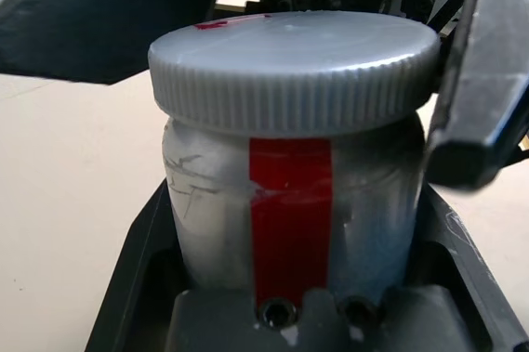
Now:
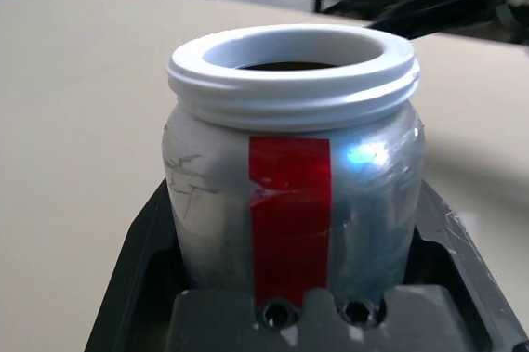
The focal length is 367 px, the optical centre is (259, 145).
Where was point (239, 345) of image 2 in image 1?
on the gripper
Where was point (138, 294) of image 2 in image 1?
on the gripper
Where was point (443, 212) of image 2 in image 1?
on the gripper
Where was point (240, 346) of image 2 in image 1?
on the gripper
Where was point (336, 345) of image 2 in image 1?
on the gripper
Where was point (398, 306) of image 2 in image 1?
on the gripper
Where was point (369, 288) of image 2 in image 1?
on the gripper
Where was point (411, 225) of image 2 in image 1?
on the gripper
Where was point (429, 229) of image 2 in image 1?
on the gripper
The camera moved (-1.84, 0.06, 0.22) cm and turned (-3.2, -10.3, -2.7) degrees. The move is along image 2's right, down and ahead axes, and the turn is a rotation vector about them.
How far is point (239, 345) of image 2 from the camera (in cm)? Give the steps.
Same point in image 1: it moves with the camera, so can't triangulate
Depth by eye ≈ 5.5 cm
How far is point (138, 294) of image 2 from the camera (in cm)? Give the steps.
Same point in image 1: it moves with the camera, so can't triangulate
Depth by eye ≈ 6.9 cm
